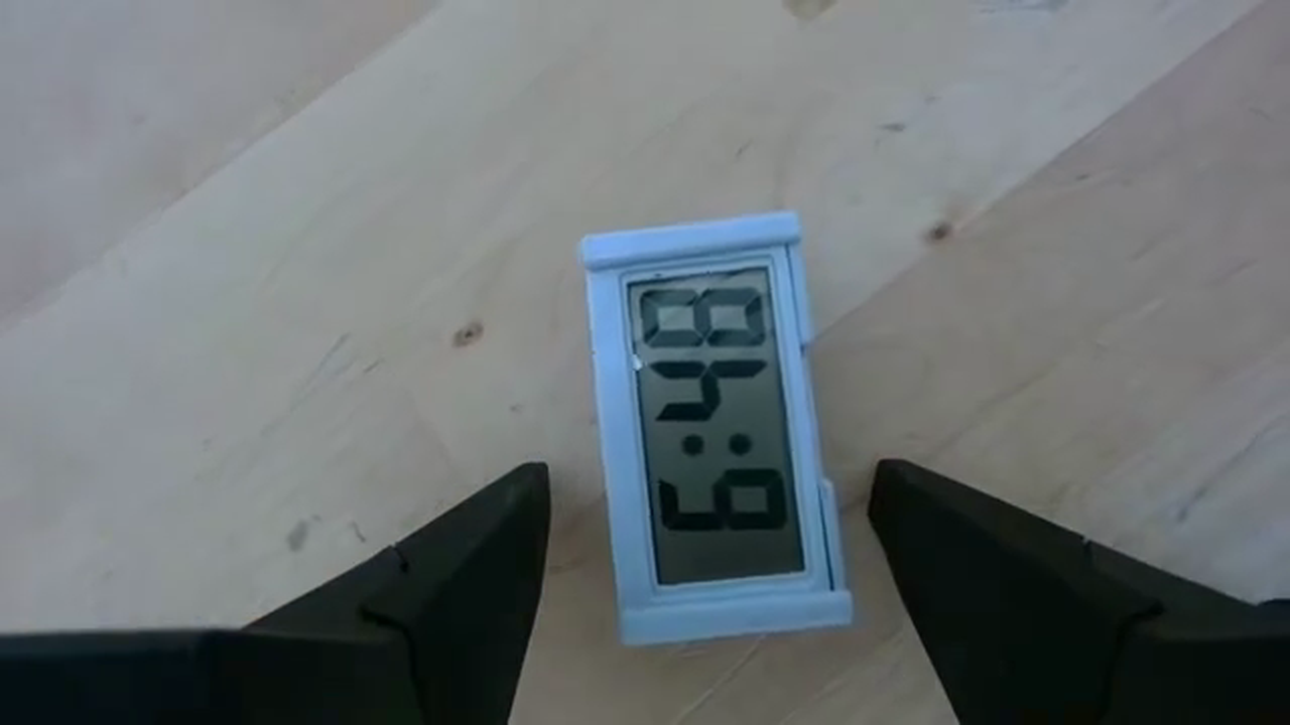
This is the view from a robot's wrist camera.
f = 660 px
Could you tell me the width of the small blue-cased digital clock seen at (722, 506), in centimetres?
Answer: 3.2cm
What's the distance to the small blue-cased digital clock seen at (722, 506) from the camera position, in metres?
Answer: 0.096m
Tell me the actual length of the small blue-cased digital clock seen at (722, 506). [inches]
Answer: 2.3in
